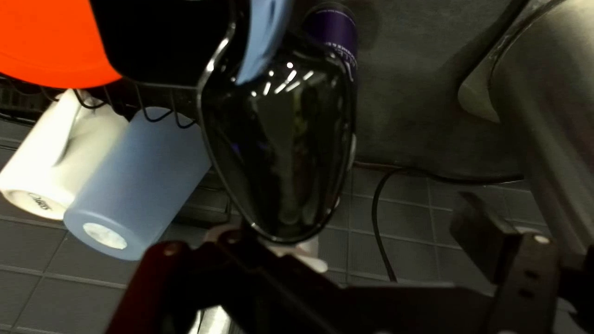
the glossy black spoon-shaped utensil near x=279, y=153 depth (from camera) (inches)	4.2
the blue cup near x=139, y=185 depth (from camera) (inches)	11.0
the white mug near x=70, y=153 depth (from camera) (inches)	11.2
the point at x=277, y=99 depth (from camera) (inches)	4.1
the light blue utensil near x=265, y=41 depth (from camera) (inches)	3.8
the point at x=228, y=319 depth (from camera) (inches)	12.3
